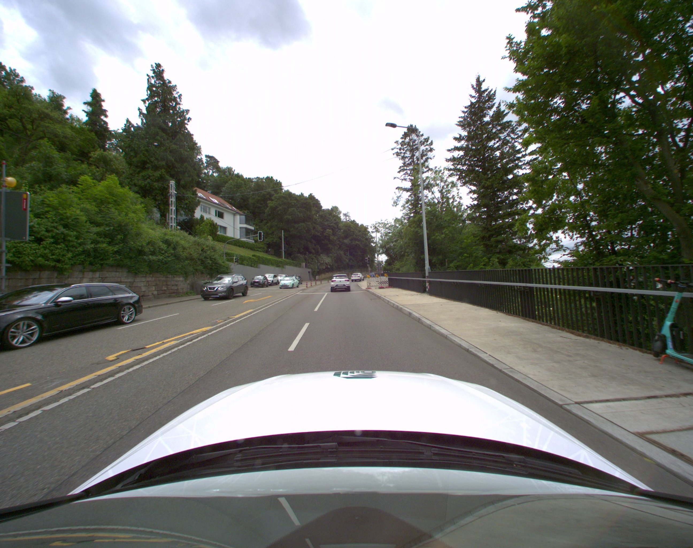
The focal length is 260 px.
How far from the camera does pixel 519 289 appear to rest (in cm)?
735

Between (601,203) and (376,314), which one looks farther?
(376,314)

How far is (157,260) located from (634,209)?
21.3m

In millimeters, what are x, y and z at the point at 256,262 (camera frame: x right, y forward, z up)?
(-15099, 41380, 1575)

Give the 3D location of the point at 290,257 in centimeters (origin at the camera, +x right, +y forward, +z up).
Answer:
(-1552, 6649, 372)

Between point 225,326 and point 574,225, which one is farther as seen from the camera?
point 225,326

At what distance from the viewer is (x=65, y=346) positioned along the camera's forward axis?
6.15 m

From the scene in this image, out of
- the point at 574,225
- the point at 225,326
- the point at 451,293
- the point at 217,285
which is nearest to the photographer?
the point at 574,225

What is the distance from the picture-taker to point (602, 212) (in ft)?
18.5

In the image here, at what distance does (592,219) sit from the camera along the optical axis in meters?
6.36

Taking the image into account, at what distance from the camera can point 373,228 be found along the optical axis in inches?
1785

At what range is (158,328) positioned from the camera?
7942mm

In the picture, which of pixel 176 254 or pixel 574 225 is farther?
pixel 176 254

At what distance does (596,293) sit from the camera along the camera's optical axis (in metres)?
5.13

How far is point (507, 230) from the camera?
73.2ft

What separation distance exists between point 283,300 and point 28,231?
10.5 m

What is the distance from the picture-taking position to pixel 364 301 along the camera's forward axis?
1430cm

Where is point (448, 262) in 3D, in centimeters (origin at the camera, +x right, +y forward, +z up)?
(780, 2081, 75)

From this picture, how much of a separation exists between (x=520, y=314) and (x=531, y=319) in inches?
22.0

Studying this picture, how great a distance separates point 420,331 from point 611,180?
4.73 meters

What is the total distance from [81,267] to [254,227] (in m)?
61.3

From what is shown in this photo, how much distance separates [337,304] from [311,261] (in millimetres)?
53488

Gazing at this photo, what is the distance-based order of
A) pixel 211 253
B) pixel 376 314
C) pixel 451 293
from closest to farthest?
pixel 376 314, pixel 451 293, pixel 211 253
